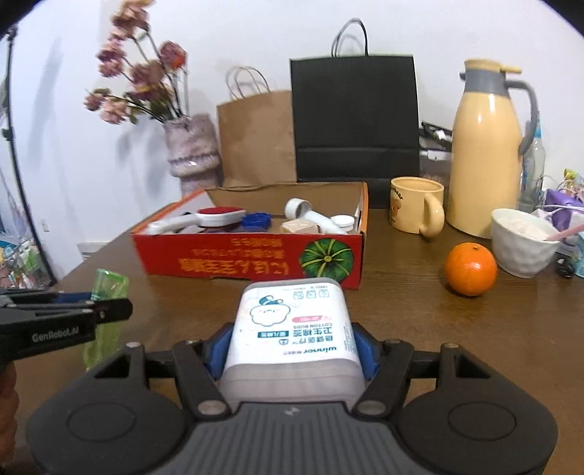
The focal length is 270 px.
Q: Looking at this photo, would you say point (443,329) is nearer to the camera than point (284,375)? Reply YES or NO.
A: NO
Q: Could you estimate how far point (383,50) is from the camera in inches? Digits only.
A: 18.0
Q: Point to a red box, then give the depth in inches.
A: (252,255), 12.5 inches
